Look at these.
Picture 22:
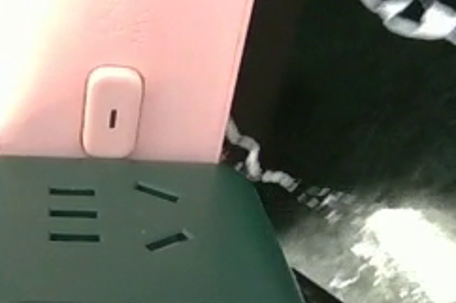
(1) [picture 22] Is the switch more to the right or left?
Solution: left
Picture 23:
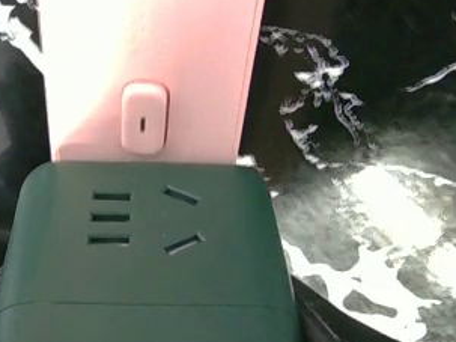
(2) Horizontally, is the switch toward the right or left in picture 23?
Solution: left
